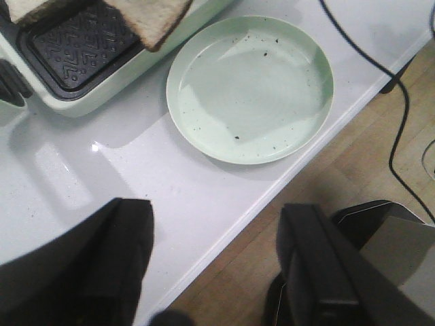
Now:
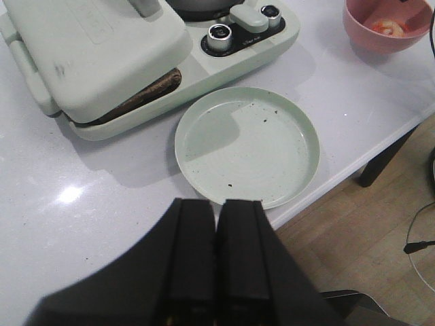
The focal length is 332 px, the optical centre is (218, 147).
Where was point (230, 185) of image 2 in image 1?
[237, 138]
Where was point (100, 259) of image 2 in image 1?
hidden
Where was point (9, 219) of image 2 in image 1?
[15, 213]
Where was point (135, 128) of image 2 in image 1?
[122, 90]
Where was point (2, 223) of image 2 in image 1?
[9, 219]
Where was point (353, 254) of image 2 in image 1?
[379, 164]
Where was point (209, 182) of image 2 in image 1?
[213, 138]
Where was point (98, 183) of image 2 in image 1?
[96, 160]
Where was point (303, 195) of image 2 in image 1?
[319, 133]
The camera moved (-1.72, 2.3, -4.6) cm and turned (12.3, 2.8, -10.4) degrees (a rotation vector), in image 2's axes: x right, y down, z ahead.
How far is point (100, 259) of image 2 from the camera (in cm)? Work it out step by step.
In image 1: hidden, so can't triangulate
Estimated depth ≈ 36.4 cm
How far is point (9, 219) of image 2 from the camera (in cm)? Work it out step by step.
In image 1: (15, 213)
Lens distortion: small
With the camera's turn undone = (15, 213) rotated by (-12.3, -2.8, 10.4) degrees = (-37, 251)
Disparity in x = -37 − 9 = -46 px
Pixels from centre = -37 − 218 = -255 px
Depth = (focal length × move right − pixels from centre × move ahead) ÷ disparity = (332 × (-1.72) − (-255) × (-4.6)) ÷ (-46) = (-571.04 − 1173) ÷ (-46) = -1744.04 ÷ (-46) = 37.9 cm
